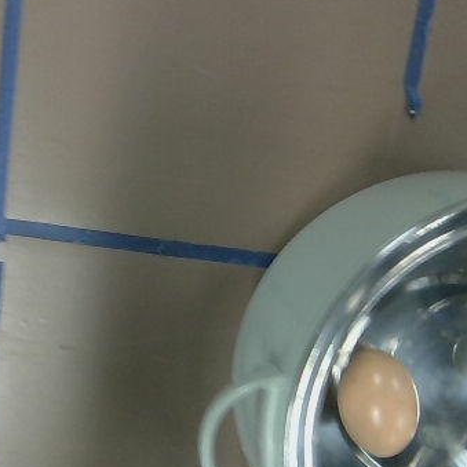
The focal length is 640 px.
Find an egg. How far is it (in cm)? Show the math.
Position in the image: (379, 408)
Endpoints: (378, 351), (378, 456)
Apparent span = 456 - 351 = 105 px
Actual span ≈ 6.0 cm
Depth = focal length * actual span / apparent span = 640 * 6.0 / 105 = 36.6 cm
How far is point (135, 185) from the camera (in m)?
0.402
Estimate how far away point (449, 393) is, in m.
0.393
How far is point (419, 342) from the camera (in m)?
0.385
